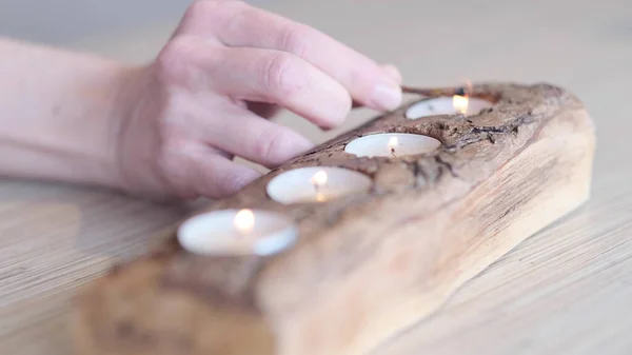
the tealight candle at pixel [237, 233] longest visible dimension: 3.8 centimeters
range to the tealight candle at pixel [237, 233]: 38.3 centimeters
